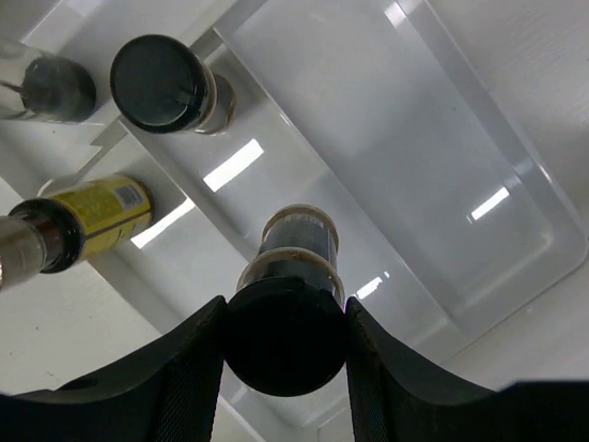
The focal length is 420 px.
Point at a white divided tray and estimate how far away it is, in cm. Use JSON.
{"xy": [367, 122], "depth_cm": 28.6}
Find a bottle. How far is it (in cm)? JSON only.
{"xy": [52, 232], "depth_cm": 18.7}
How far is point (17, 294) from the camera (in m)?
0.321
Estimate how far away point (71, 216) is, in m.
0.200
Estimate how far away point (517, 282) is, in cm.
31.0
